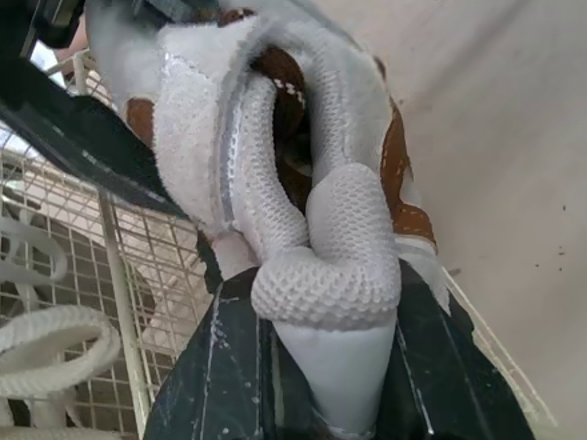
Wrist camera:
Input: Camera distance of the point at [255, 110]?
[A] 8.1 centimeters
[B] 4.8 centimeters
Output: A
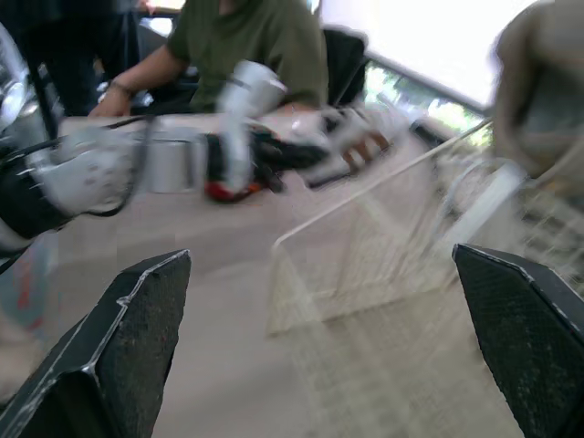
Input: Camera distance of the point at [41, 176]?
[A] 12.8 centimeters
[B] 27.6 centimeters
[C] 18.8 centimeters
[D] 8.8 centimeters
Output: B
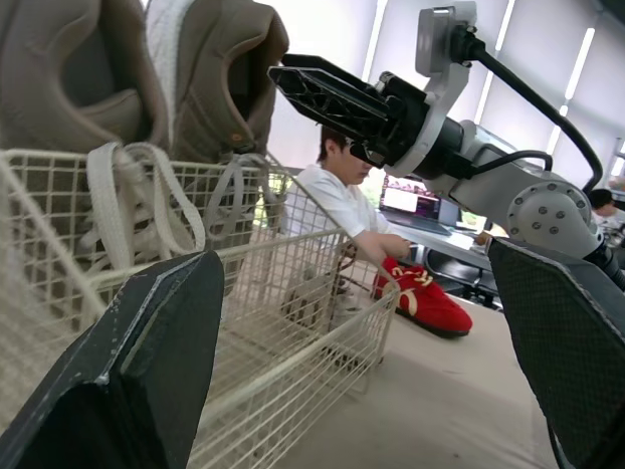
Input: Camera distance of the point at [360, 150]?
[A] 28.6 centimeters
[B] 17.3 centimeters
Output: A
